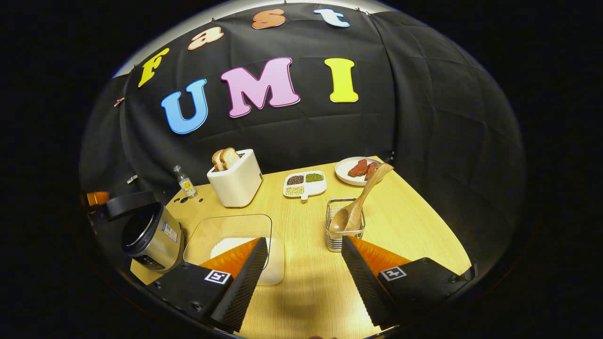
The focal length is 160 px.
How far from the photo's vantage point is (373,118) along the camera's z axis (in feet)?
2.454

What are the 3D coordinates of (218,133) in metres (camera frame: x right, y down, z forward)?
(-0.419, -0.233, 0.656)

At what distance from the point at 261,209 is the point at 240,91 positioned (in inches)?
23.92

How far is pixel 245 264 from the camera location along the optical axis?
8.4 centimetres

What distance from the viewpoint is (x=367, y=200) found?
1.400 feet

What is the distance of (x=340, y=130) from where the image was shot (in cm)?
76.2

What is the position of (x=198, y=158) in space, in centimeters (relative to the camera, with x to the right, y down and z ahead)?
(-57.3, -9.7, 69.4)

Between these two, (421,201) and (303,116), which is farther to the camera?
(303,116)

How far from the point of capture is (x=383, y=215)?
13.97 inches

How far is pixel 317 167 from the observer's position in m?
0.695

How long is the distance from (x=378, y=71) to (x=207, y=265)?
1.041 m

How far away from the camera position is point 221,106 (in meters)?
0.593

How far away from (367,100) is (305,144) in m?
0.454

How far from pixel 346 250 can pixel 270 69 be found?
79.4 centimetres

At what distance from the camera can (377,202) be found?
406mm

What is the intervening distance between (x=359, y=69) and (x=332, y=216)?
83.3 centimetres

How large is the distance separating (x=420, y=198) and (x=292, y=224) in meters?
0.408

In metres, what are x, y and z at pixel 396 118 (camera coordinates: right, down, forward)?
(0.595, -0.391, 0.756)

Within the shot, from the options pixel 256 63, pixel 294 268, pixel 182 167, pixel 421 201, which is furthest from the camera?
pixel 182 167

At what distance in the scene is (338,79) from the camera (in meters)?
0.616

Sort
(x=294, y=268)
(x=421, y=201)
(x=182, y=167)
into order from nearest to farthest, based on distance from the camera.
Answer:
1. (x=294, y=268)
2. (x=421, y=201)
3. (x=182, y=167)

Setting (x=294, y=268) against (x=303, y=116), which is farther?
(x=303, y=116)

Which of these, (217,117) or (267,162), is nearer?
(217,117)
